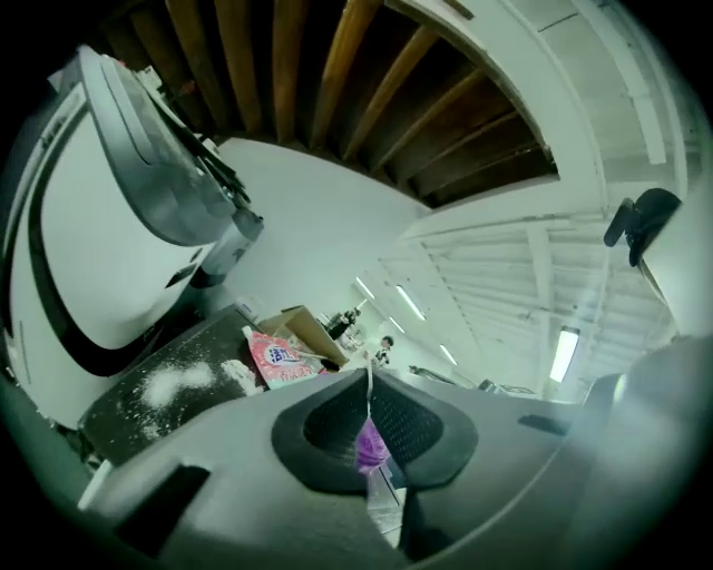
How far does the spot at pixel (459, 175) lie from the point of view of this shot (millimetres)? The depth is 1057 mm.
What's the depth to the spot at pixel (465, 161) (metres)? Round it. The camera is 0.94 m from the spot at pixel (465, 161).
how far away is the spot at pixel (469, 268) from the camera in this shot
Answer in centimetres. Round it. It's about 205 cm away.
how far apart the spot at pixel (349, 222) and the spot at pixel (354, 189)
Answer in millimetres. Around 305 mm, point to point.
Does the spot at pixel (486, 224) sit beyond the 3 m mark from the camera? No.
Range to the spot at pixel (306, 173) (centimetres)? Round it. It's 123 cm away.
